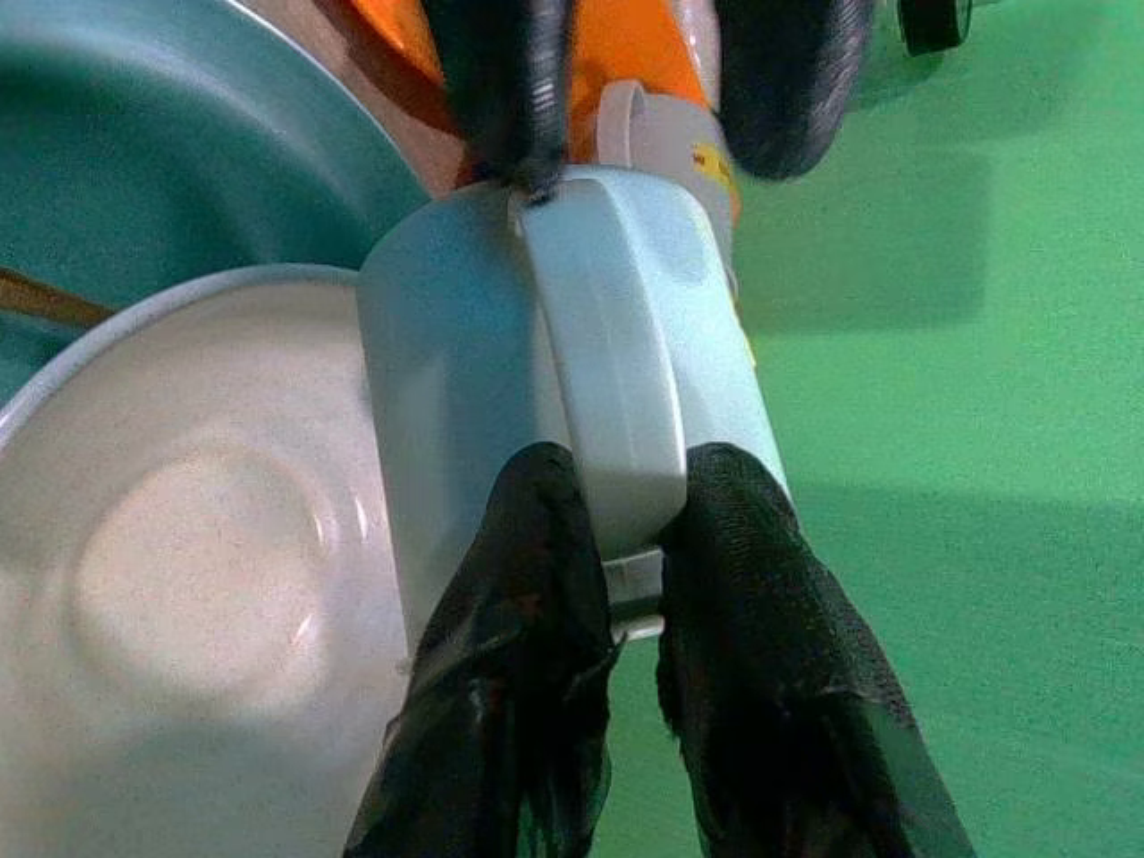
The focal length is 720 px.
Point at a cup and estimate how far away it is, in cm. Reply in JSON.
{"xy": [569, 320], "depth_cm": 8.0}
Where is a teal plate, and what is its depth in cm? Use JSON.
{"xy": [181, 147], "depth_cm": 16.5}
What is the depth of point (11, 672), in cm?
13.9
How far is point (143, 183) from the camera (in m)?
0.164
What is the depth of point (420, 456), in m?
0.114
